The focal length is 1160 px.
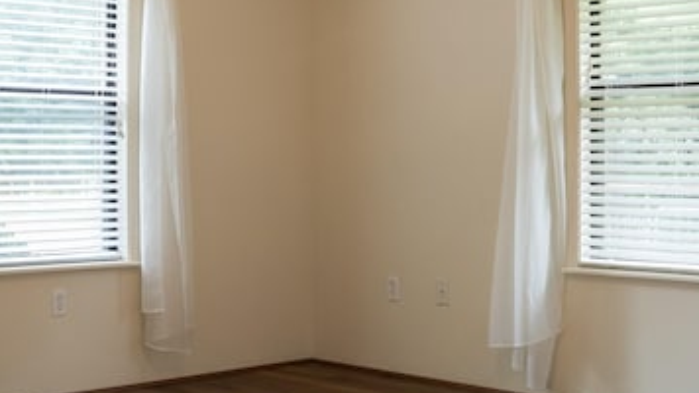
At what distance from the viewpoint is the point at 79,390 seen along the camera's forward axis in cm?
539

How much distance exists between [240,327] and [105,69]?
5.09ft

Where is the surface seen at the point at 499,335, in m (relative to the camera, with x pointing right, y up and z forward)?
(0.68, -0.63, 5.34)

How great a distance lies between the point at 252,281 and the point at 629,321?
2027 millimetres

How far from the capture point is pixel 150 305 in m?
5.51

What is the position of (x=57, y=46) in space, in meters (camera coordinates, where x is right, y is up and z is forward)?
(-1.36, 0.70, 5.32)

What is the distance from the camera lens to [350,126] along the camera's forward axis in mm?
6225

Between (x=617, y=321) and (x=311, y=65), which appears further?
(x=311, y=65)

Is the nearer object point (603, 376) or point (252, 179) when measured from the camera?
point (603, 376)

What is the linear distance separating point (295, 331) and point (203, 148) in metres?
1.18

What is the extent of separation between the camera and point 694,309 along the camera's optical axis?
16.0ft

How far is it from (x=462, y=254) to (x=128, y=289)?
1.64 metres

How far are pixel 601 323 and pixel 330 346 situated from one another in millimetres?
1726

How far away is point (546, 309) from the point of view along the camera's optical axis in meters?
5.21

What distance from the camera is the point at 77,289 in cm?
536

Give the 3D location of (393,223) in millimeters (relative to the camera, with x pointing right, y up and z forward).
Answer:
(228, -138, 6045)

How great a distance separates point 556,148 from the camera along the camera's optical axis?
5172 millimetres

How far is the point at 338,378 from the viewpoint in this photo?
5.95 m

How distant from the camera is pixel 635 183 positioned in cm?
509

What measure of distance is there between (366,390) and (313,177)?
51.5 inches

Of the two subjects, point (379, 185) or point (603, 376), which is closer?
point (603, 376)
